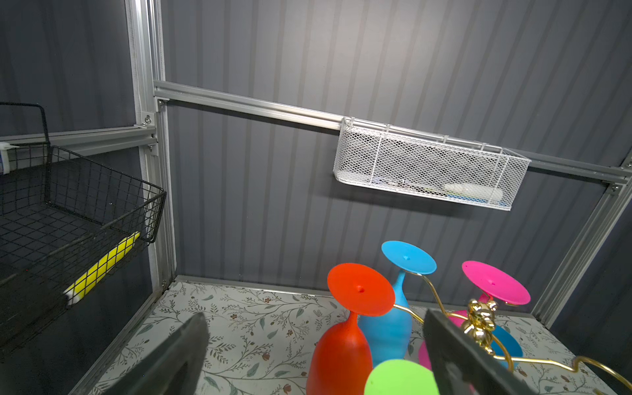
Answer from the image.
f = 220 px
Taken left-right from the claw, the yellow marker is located 24.1 cm left.
